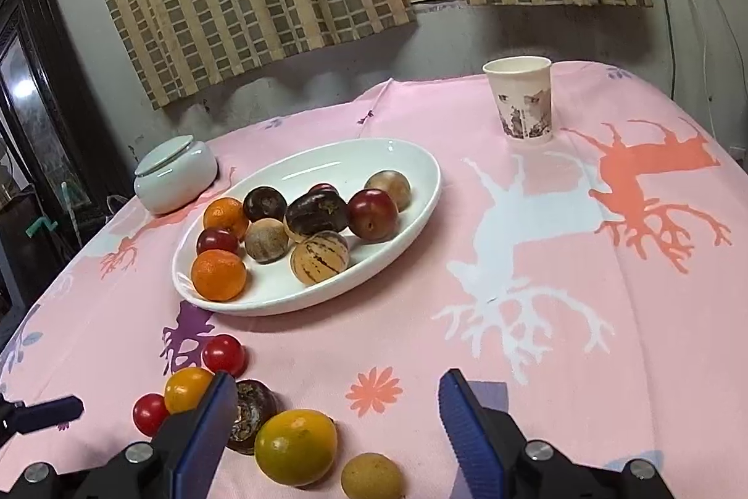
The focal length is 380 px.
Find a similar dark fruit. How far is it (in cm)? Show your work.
Position in the image: (374, 217)
Opposite edges: (371, 188), (375, 241)
Size in the image = √((375 - 371)² + (241 - 188)²) = 53 px
True size ≈ 4.0 cm
Depth = focal length × true size / size in the image = 380 × 4.0 / 53 = 28.7 cm
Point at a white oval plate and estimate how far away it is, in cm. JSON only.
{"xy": [343, 165], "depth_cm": 40.2}
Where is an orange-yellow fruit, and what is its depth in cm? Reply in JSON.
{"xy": [220, 273], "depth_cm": 28.1}
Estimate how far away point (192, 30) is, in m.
0.922
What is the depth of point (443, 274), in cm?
25.3
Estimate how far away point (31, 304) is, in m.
1.498
